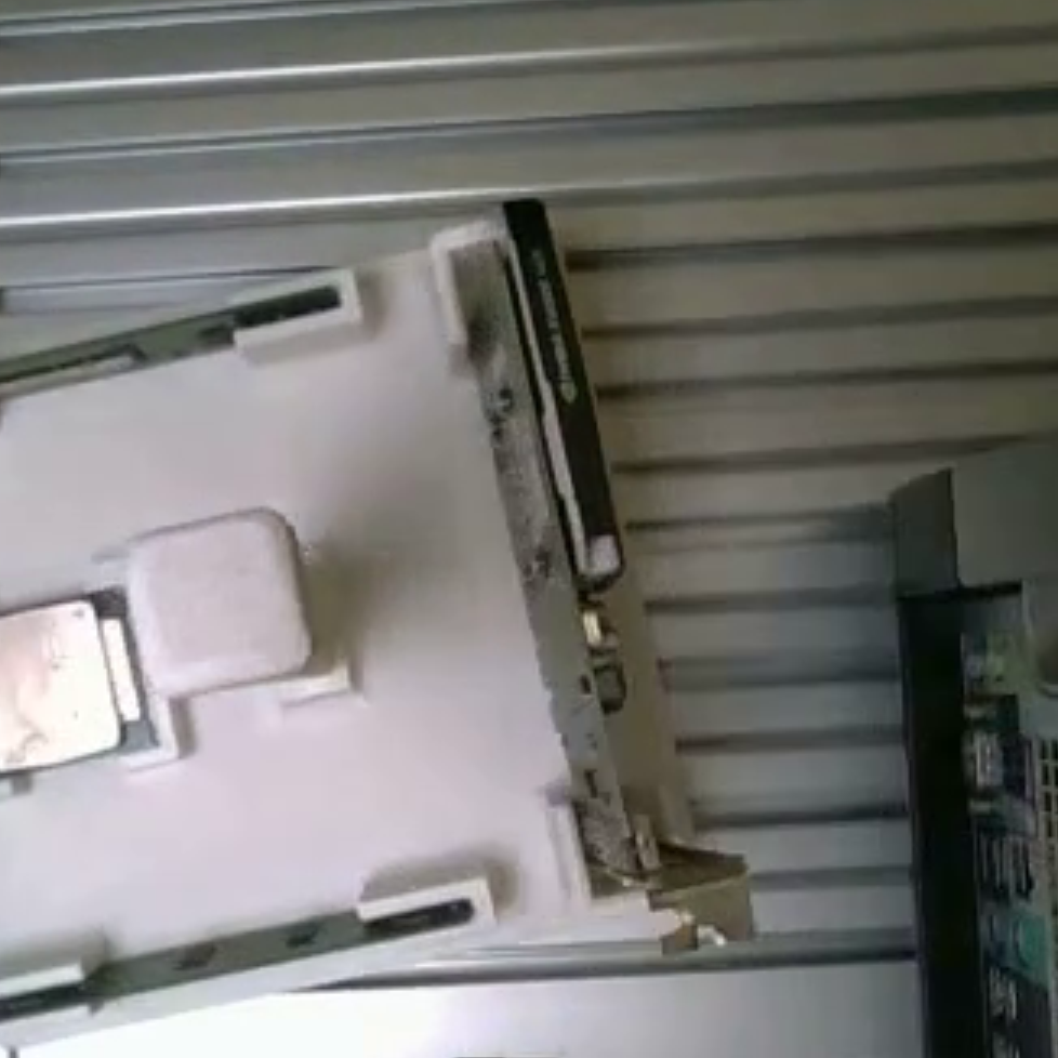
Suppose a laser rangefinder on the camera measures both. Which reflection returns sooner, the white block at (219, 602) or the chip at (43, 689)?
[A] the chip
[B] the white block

B

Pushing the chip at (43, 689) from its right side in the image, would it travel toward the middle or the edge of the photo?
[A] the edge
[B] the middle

A

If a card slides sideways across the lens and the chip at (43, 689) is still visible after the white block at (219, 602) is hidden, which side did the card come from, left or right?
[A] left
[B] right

B

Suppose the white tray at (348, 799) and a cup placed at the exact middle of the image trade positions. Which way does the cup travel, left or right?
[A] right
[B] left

B

